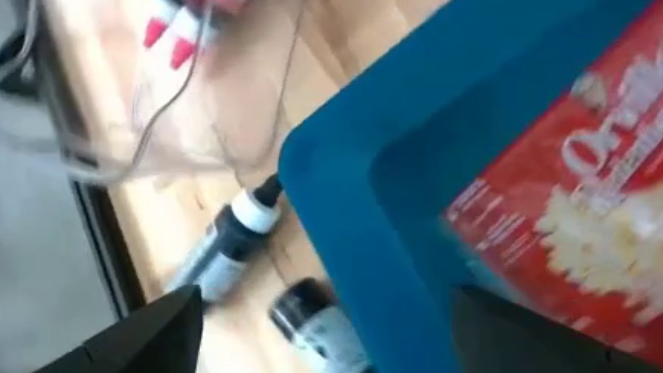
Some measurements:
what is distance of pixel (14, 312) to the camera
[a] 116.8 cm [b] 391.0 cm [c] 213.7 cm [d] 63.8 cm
[c]

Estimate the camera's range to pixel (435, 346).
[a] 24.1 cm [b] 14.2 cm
[a]

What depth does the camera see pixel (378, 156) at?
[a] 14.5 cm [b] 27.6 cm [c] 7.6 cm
[b]

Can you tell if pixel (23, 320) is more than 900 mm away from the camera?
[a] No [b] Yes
[b]

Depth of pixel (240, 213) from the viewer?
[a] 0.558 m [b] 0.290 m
[b]

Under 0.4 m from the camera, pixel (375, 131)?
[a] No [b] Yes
[b]

